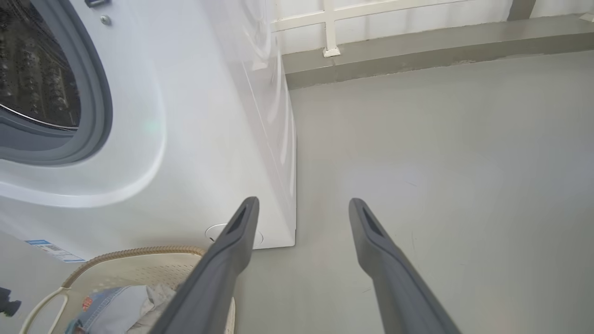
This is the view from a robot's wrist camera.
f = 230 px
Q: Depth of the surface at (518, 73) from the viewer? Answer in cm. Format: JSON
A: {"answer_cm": 76.2}
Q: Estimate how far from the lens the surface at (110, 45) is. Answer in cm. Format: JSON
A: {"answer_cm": 20.5}
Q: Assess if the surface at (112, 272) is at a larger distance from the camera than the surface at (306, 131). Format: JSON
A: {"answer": false}
